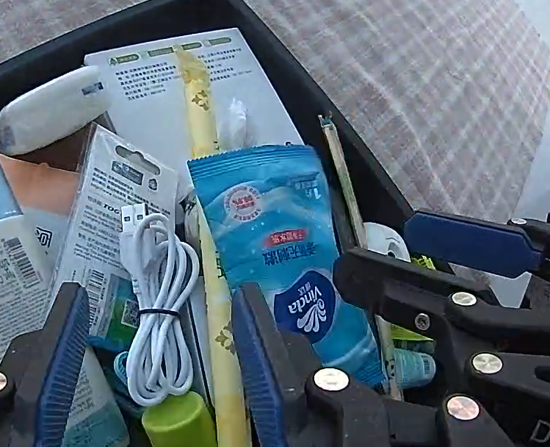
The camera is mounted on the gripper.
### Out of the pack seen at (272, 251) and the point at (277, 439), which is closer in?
the point at (277, 439)

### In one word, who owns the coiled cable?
Can't tell

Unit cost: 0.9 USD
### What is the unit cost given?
0.9 USD

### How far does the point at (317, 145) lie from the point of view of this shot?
293 mm

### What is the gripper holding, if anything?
Nothing that can be seen

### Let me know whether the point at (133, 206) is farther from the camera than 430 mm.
no

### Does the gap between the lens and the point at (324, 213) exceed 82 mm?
yes

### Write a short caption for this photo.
Black gripper fingers reach over a dark bin filled with assorted small items.

